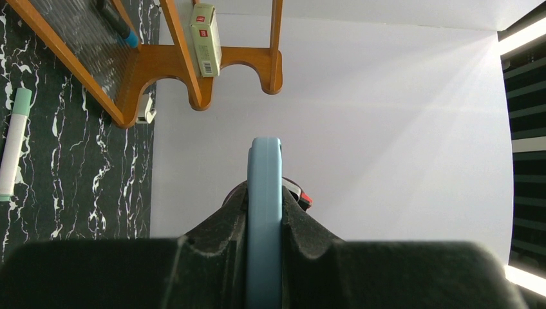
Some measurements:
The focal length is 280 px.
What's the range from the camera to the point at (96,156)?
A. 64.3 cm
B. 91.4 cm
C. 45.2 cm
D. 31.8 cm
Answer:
C
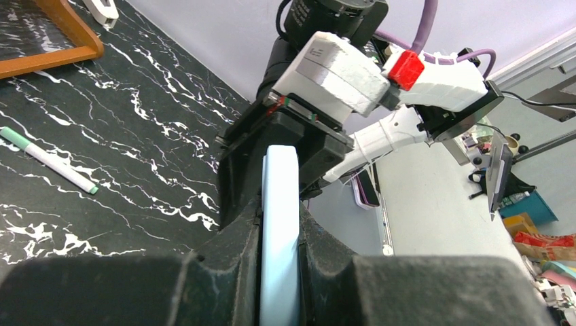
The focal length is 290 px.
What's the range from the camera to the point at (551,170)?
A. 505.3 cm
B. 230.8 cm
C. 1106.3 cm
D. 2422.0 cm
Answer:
B
